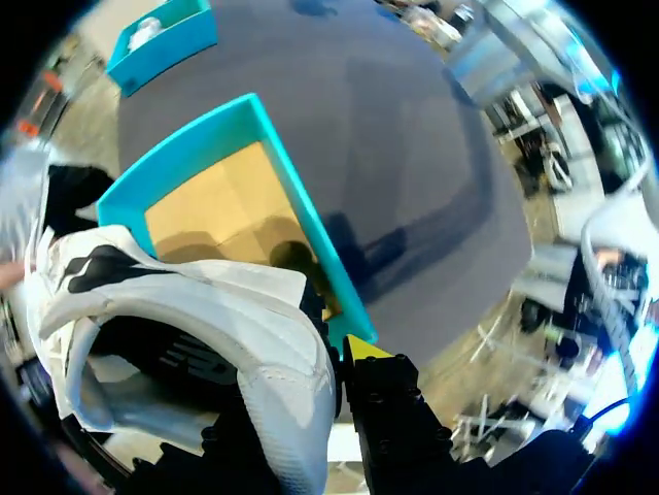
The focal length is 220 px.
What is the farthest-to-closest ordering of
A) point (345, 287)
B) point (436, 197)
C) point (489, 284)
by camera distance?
point (489, 284) → point (436, 197) → point (345, 287)

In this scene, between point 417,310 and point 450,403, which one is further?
point 450,403

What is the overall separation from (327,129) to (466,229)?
0.39 metres

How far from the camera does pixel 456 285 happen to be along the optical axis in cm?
43.9

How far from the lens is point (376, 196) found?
15.75 inches

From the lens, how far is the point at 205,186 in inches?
13.44

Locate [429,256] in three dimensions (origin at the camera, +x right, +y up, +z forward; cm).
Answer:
(21.4, -0.8, 42.3)

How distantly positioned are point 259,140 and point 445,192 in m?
0.41

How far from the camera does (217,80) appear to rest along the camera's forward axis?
33.7cm

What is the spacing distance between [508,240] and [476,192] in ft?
0.63

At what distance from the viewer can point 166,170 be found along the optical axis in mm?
262

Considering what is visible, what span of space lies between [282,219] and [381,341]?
308 millimetres

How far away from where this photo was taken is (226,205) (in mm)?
349

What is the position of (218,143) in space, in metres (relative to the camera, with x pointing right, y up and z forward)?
(-0.179, 0.178, 0.292)

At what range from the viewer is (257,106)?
22.7 centimetres

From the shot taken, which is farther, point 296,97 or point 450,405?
point 450,405

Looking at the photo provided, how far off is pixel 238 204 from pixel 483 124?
71.7cm

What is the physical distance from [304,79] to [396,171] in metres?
0.29

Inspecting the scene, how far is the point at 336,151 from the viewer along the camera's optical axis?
385 mm

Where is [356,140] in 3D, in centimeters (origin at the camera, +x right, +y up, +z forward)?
(5.7, 22.2, 39.2)

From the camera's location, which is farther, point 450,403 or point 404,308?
point 450,403

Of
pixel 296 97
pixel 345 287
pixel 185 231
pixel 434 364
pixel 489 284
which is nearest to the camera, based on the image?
pixel 345 287

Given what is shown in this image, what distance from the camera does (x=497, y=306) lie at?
1418mm
